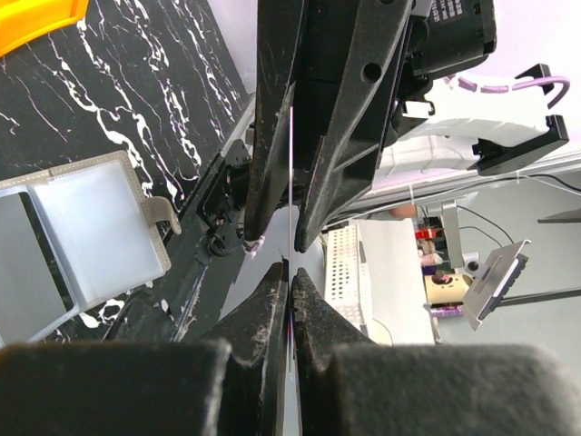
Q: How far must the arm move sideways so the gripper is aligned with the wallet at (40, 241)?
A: Left: 6.5 inches
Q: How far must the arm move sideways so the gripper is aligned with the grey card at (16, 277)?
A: Left: 6.6 inches
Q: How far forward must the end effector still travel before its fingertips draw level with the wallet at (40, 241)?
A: 2.9 inches
